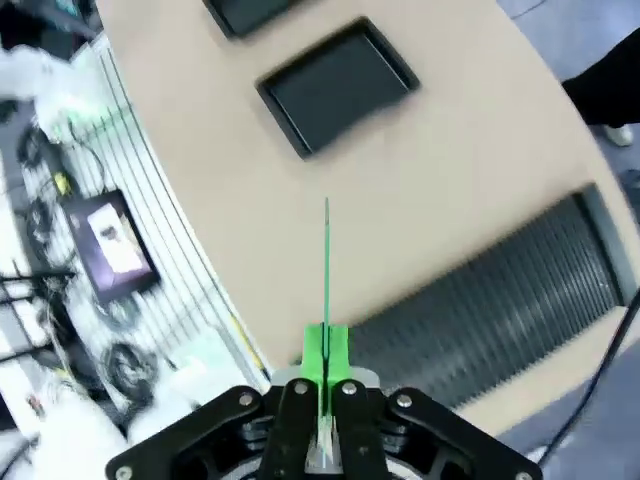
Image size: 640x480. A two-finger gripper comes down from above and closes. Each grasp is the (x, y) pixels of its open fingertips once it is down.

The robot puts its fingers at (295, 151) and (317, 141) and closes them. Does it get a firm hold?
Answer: No

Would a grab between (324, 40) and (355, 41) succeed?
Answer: No

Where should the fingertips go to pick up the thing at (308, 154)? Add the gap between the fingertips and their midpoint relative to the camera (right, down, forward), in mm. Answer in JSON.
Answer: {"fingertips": [[293, 51], [311, 78]], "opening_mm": 57, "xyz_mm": [-24, -269, 473]}

